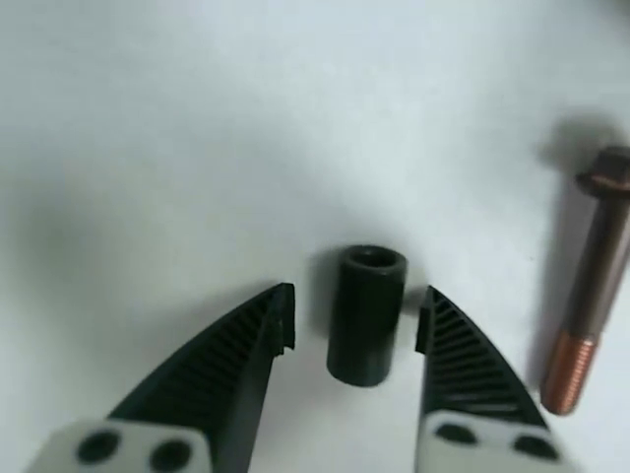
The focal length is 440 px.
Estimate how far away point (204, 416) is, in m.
0.08
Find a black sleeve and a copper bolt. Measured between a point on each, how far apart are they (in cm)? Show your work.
Black sleeve: pixel (366, 313), depth ≈ 12.0 cm
Copper bolt: pixel (590, 326), depth ≈ 12.2 cm
Difference across the image ≈ 6.1 cm
Depth difference = 12.2 - 12.0 = 0.2 cm
Total distance = √(difference across the image² + depth difference²) = √(6.1² + 0.2²) = 6.1 cm
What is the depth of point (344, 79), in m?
0.11
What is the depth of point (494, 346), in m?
0.10
